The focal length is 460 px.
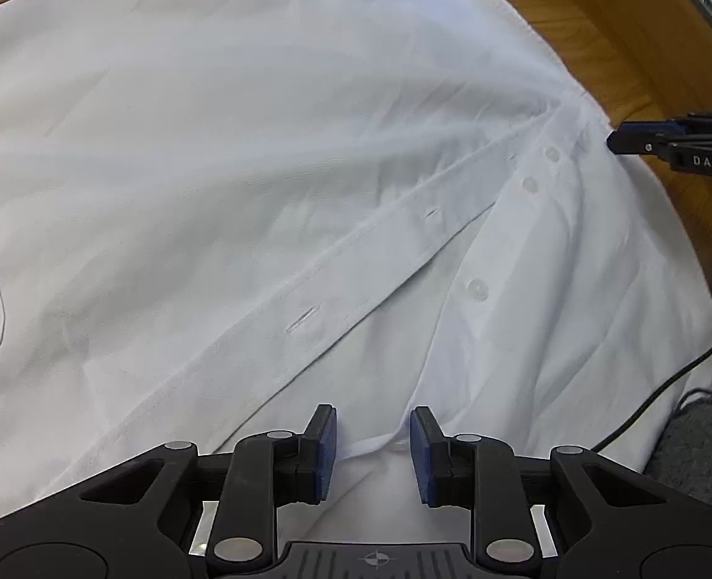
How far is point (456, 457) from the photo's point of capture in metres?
0.101

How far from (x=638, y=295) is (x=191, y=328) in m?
0.260

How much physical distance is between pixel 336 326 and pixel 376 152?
3.60 inches

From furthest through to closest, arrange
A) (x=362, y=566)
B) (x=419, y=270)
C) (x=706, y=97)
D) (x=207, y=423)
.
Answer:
1. (x=706, y=97)
2. (x=419, y=270)
3. (x=207, y=423)
4. (x=362, y=566)

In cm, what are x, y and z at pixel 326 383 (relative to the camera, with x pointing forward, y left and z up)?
(16.8, 1.1, -3.4)

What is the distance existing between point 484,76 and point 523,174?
0.079m

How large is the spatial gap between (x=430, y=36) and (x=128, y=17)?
19.0 cm

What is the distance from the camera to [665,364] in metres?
0.250

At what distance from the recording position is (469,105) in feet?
0.857

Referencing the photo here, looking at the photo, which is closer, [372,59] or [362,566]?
[362,566]

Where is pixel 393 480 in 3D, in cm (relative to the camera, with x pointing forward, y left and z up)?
(15.6, -1.3, -6.8)

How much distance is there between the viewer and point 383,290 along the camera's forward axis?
0.634 feet

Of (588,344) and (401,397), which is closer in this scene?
(401,397)

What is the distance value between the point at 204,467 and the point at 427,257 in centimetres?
14.4

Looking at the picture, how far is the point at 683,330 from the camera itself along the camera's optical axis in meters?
0.270

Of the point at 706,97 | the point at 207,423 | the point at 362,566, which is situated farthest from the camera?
the point at 706,97

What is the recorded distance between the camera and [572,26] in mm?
441

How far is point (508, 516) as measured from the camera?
0.218ft

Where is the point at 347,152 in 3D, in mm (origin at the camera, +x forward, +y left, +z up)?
(214, 4, 65)

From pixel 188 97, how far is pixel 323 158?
2.80 inches

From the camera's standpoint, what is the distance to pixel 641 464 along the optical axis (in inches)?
8.66

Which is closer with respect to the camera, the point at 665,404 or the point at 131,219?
the point at 131,219

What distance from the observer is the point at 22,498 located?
118 millimetres
